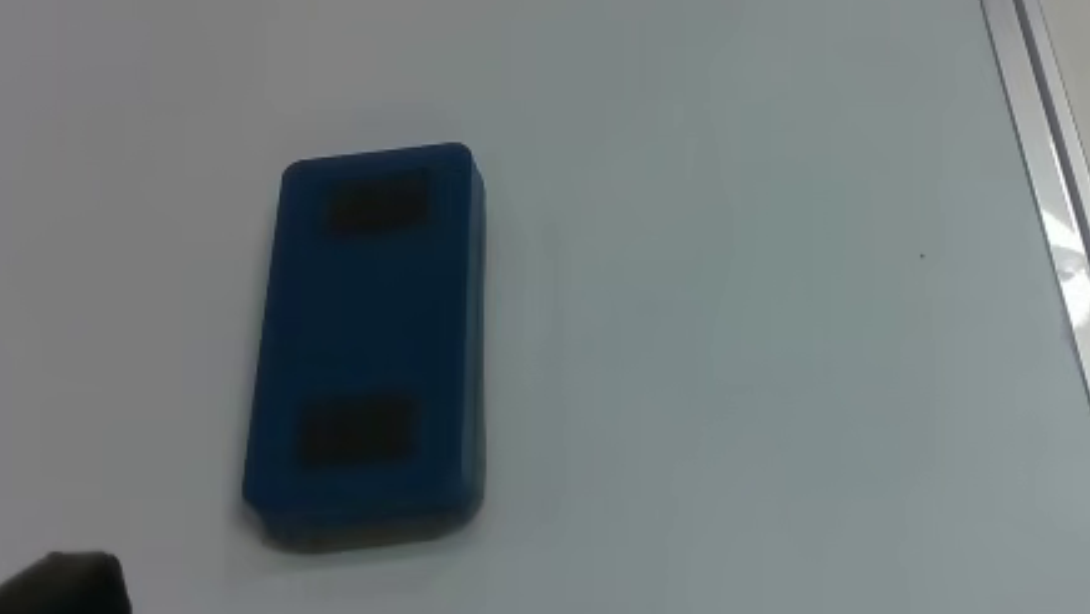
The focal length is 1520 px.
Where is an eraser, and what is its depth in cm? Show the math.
Position in the image: (370, 340)
Opposite edges: (260, 346), (482, 346)
Apparent size = 482 - 260 = 222 px
Actual size: about 5.7 cm
Depth = focal length * actual size / apparent size = 1520 * 5.7 / 222 = 39.0 cm
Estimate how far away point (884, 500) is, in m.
0.389
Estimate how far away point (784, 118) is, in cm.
47.0
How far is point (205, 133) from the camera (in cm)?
47.7
